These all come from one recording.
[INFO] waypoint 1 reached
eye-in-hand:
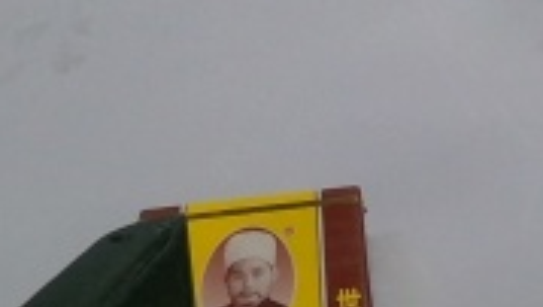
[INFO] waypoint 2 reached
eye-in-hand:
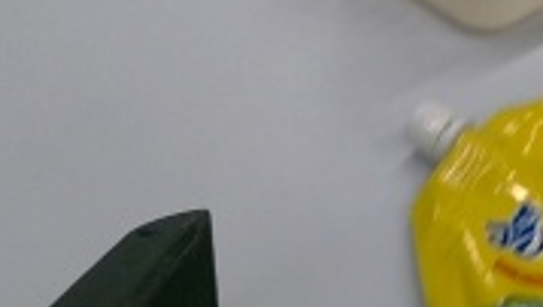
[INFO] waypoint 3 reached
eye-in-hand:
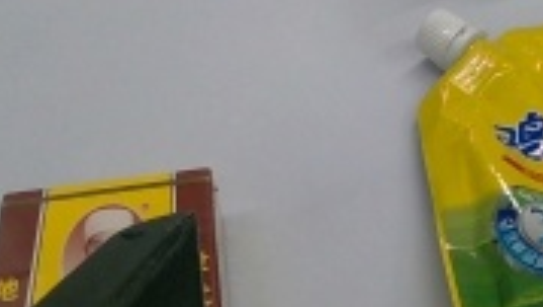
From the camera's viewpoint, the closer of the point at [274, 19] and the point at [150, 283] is the point at [150, 283].
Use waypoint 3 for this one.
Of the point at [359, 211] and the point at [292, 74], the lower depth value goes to the point at [359, 211].
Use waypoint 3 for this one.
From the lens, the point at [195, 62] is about twenty-eight centimetres away.
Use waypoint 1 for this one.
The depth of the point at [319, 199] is seventeen centimetres.
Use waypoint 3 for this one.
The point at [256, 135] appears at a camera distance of twenty-five centimetres.
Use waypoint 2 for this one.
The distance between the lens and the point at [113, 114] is thirty-three centimetres.
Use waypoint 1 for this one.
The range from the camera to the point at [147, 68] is twenty-six centimetres.
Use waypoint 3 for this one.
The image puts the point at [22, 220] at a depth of nineteen centimetres.
